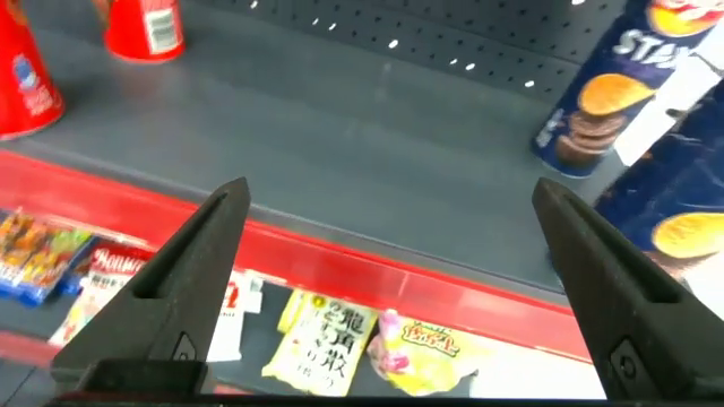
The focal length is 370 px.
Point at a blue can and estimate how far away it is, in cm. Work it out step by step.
Pixel: (652, 37)
Endpoints: (595, 50), (652, 97)
Size in the image = √((652 − 595)² + (97 − 50)²) = 74 px
Actual size ≈ 5.8 cm
Depth = focal length × actual size / size in the image = 370 × 5.8 / 74 = 29.0 cm
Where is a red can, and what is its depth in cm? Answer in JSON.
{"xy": [144, 33], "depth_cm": 31.7}
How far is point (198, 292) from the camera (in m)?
0.087
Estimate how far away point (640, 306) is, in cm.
7.5
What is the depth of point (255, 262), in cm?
25.1
